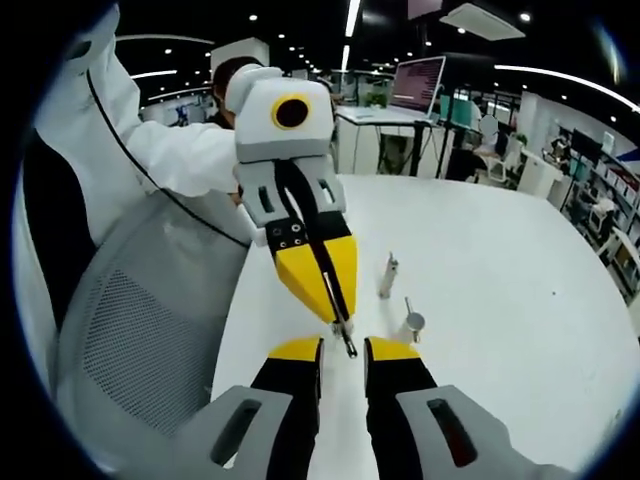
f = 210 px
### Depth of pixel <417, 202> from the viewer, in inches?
Around 19.0 inches

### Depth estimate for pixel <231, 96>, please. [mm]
Around 122 millimetres

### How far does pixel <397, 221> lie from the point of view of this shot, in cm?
Around 41.7 centimetres

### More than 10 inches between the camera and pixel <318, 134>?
No

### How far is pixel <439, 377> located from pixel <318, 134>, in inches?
Around 10.8 inches

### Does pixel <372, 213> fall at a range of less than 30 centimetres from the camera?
No

